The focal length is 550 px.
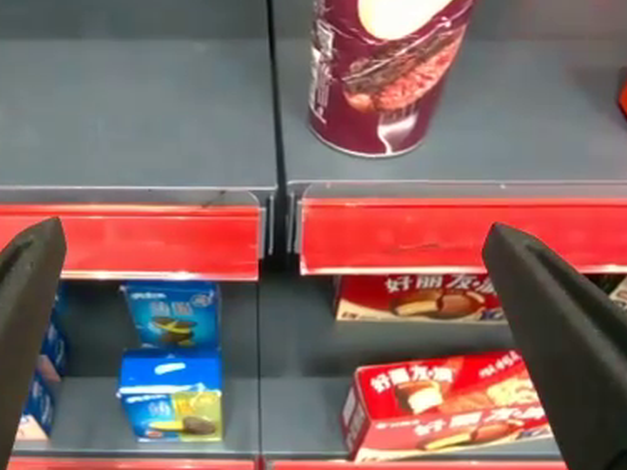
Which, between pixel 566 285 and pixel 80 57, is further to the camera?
pixel 80 57

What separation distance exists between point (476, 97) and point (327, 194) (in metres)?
0.111

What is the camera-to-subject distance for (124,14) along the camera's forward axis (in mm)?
386

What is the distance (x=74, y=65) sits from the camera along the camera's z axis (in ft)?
1.115

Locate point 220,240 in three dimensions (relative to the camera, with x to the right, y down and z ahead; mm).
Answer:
(-50, 3, 289)

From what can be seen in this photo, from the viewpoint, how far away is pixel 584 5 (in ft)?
1.315

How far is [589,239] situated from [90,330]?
1.597 feet

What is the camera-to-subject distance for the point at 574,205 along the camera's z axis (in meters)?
0.282

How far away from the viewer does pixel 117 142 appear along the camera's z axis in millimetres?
302

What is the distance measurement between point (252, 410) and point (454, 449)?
0.197 meters

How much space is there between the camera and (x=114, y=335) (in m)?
0.574

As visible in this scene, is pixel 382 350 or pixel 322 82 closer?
pixel 322 82

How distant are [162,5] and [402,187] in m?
0.240

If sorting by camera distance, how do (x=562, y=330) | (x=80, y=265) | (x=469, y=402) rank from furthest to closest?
(x=469, y=402) > (x=80, y=265) > (x=562, y=330)

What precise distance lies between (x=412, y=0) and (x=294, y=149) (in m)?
0.102

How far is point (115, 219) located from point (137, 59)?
13.1 centimetres

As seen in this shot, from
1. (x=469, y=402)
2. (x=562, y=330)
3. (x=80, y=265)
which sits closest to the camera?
(x=562, y=330)

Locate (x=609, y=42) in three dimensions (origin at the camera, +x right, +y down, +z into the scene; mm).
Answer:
(182, -120, 371)

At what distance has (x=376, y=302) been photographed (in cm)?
60.6

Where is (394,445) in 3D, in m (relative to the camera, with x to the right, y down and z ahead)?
(0.073, 0.193, 0.506)

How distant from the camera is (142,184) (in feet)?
0.937

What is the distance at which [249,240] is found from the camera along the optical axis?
11.41 inches

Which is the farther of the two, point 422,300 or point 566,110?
point 422,300
